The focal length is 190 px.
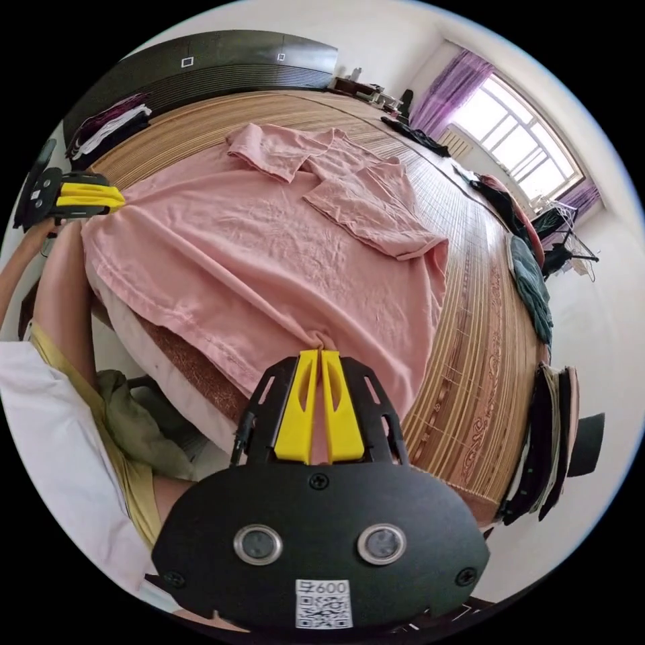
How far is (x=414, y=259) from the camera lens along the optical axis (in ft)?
0.907

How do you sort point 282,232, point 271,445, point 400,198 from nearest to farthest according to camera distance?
point 271,445 → point 282,232 → point 400,198

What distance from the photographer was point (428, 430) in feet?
0.708

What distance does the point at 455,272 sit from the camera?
1.135ft

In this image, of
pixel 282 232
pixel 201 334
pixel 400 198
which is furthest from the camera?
pixel 400 198

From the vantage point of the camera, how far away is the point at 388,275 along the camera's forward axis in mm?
261

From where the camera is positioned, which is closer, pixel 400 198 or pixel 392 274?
pixel 392 274

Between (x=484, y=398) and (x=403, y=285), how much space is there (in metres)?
0.238

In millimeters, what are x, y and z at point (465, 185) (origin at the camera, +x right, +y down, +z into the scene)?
(792, -796, 672)

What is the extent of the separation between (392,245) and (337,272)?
105mm

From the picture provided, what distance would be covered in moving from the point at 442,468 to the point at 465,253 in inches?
19.22

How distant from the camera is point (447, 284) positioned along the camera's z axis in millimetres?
325

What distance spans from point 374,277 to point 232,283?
184mm

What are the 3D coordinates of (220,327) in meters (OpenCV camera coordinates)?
(-0.104, -0.003, 0.177)

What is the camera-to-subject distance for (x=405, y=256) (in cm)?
26.4

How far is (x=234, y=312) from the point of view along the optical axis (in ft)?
0.611

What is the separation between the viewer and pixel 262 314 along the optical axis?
0.191 meters

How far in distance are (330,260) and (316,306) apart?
0.274 ft

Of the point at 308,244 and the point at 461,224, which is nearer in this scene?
the point at 308,244

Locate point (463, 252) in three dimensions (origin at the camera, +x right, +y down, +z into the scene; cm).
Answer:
(36.6, -20.3, 38.6)

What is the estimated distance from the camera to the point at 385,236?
0.270 m

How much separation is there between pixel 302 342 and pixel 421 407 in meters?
0.186
